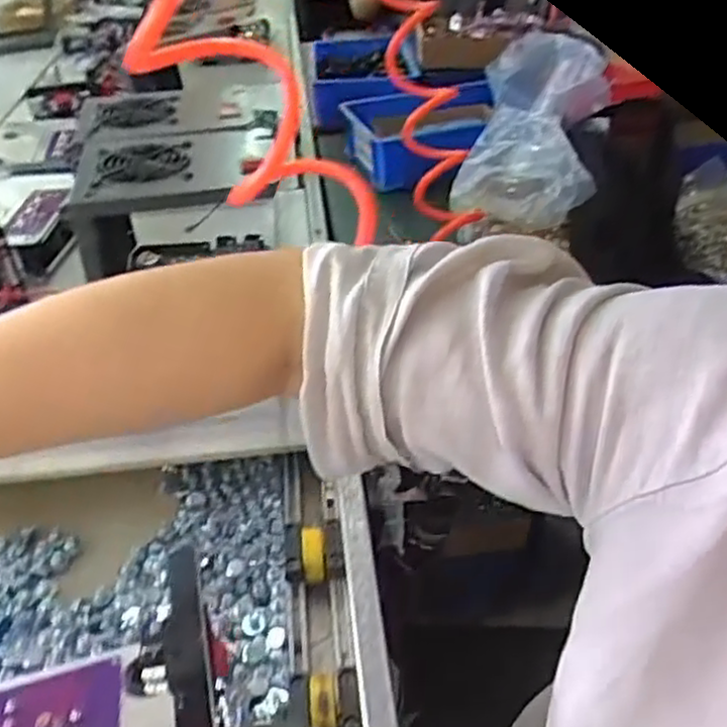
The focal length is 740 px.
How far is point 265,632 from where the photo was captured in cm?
61.6

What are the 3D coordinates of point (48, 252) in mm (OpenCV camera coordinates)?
(-421, -148, 995)

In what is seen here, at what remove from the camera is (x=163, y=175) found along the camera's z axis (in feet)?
2.176

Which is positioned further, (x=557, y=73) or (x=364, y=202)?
(x=557, y=73)

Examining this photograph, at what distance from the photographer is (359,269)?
1.062 ft

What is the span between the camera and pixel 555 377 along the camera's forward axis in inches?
11.22

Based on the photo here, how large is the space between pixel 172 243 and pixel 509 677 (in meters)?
0.866

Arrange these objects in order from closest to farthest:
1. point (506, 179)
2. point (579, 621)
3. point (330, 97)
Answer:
point (579, 621) < point (506, 179) < point (330, 97)

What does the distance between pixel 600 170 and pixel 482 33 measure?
0.517 metres

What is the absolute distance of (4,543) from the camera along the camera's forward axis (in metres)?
0.707

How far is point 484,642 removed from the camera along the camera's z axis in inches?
49.68

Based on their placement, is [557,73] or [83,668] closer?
[83,668]

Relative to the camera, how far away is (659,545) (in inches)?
10.03

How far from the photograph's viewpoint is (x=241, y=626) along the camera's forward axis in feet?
2.027

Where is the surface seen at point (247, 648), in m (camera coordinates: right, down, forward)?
(-0.093, 0.230, 0.600)

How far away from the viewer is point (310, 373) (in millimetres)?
309

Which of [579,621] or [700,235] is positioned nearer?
[579,621]

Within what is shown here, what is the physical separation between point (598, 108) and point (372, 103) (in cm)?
38.5

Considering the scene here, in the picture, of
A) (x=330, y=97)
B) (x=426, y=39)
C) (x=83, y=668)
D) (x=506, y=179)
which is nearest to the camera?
(x=83, y=668)

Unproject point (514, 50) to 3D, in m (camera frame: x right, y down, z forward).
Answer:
(0.199, -0.412, 0.980)

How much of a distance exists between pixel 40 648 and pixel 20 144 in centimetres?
89.9

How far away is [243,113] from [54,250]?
37.7 centimetres

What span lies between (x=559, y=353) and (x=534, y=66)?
0.830m
